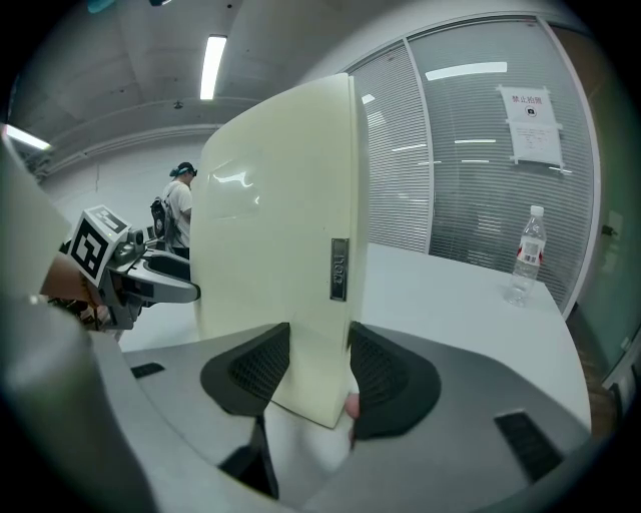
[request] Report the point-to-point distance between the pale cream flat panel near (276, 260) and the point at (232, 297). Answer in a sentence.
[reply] The pale cream flat panel near (276, 260) and the point at (232, 297) sit about 0.070 metres from each other.
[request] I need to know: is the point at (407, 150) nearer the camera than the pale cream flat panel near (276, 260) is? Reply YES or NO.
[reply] NO.
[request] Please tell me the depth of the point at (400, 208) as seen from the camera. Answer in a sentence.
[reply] In camera coordinates, the point at (400, 208) has a depth of 1.067 metres.
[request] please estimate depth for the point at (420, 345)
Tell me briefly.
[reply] The point at (420, 345) is at a depth of 0.067 metres.
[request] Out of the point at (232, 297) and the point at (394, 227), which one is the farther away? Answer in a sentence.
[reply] Ranking the point at (232, 297) and the point at (394, 227) by depth, the farther comes out as the point at (394, 227).
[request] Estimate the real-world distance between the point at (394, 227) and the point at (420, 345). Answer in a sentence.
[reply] distance from the point at (394, 227) to the point at (420, 345) is roughly 1.231 metres
